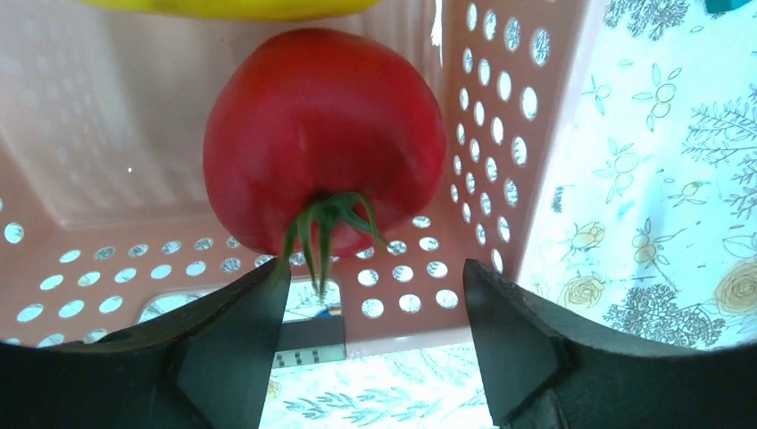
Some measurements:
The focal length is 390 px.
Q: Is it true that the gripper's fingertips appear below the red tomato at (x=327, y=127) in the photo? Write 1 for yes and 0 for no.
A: 1
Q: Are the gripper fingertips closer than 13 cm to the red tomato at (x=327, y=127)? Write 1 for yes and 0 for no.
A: 1
